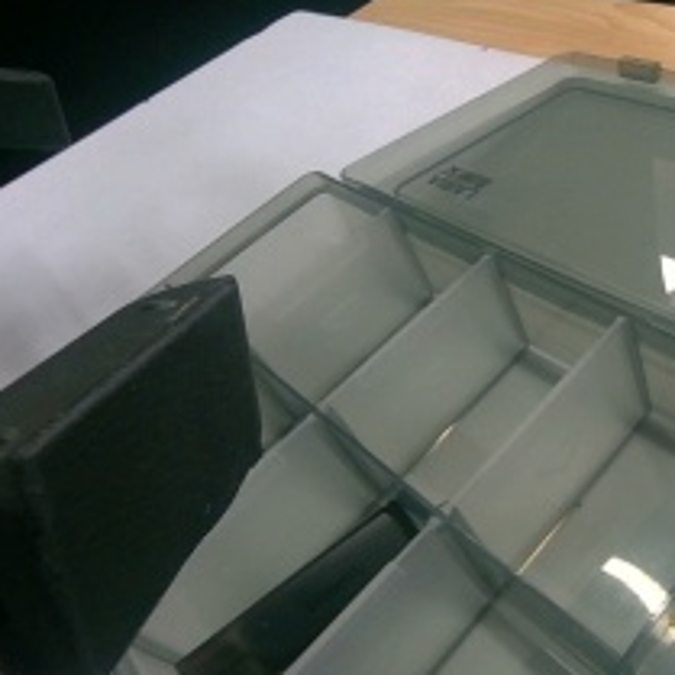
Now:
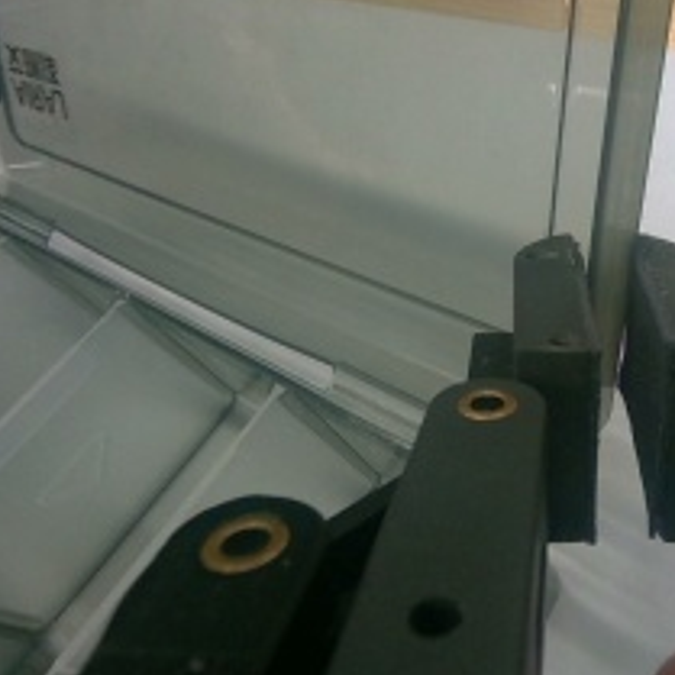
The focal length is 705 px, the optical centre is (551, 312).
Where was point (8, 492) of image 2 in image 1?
[405, 380]
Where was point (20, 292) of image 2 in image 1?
[385, 254]
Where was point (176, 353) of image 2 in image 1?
[505, 305]
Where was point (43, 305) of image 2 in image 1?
[394, 266]
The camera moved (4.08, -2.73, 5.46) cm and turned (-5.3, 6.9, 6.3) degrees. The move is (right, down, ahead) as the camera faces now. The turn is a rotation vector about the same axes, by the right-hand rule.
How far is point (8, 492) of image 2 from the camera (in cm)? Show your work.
Match in image 1: (405, 380)
Lens distortion: too large to triangulate
Depth ≈ 13.0 cm
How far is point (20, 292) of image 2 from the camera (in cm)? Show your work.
Match in image 1: (385, 254)
Lens distortion: small
Without the rotation = (385, 254) rotated by (5.3, -6.9, -6.3) degrees = (281, 209)
Shift in x = 281 − 20 = 261 px
Pixels from centre = 281 − 551 = -270 px
Depth = (focal length × move right − pixels from centre × move ahead) / shift = (705 × 4.08 − (-270) × 5.46) / 261 = (2876.4 − (-1474.2)) / 261 = 4350.6 / 261 = 16.7 cm
